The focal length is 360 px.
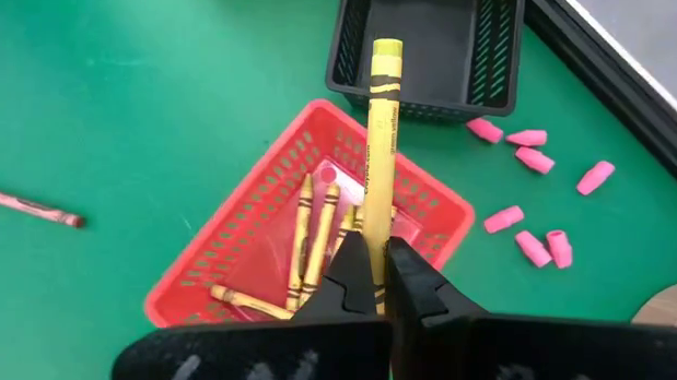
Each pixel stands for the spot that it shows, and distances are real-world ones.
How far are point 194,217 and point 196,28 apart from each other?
152 mm

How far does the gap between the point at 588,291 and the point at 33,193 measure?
15.78 inches

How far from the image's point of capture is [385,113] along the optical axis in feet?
0.331

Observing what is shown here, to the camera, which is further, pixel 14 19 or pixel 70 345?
pixel 14 19

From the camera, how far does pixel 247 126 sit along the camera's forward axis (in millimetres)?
268

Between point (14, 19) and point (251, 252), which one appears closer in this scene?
point (251, 252)

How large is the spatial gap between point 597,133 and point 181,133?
306 mm

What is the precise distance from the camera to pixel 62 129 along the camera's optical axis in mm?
272

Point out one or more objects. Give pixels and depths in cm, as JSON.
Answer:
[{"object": "red basket", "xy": [208, 263], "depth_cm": 21.4}, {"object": "yellow crayon", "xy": [380, 149], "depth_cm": 10.2}]

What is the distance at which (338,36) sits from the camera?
0.219m

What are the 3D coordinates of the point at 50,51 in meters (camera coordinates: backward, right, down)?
(-0.285, -0.231, -0.111)

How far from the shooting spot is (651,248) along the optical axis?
24.0cm

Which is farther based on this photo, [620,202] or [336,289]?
[620,202]

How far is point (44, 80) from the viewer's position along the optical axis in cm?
28.1

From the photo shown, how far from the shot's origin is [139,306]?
0.243 meters

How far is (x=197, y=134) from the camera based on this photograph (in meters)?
0.268

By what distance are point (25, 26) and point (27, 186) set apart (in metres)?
0.134

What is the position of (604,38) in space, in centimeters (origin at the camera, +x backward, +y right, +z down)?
(-24.9, 18.6, -10.6)
